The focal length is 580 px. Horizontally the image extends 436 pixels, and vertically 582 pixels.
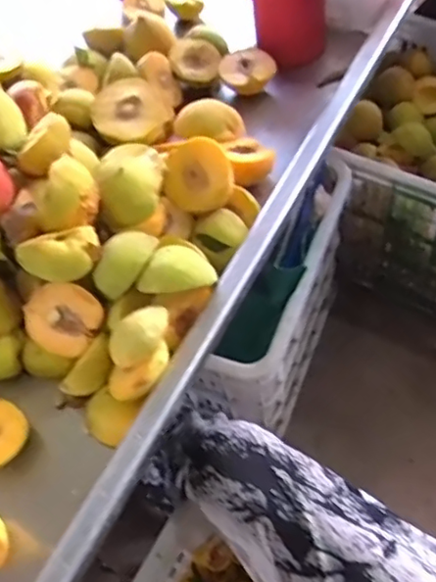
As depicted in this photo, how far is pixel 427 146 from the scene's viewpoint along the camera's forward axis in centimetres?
90.4

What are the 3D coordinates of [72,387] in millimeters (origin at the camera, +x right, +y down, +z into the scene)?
(-116, 81, 494)

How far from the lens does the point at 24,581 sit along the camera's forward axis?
0.449 m

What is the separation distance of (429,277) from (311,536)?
0.607m

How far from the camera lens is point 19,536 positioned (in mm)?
478

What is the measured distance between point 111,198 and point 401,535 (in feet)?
1.199

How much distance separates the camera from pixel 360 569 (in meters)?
0.405

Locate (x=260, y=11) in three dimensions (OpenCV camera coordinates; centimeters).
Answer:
(5.3, -31.8, 71.3)

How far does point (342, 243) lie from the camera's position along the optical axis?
0.976 metres

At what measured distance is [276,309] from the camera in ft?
2.275

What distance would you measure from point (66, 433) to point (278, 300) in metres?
0.279

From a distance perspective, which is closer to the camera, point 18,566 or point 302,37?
point 18,566

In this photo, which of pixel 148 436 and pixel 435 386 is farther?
pixel 435 386

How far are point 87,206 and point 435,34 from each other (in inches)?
31.26

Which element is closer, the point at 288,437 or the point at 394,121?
the point at 288,437

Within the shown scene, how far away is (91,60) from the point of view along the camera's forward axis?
720 mm

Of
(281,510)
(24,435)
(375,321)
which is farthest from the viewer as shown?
(375,321)

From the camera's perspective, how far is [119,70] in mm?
702

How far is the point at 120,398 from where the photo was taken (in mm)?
466

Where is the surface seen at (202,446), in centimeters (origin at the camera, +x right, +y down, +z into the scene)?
(-1.2, 12.7, 47.0)

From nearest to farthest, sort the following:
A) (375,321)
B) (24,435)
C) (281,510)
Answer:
(281,510), (24,435), (375,321)

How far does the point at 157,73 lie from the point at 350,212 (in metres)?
0.363

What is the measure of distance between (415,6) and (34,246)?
948 millimetres
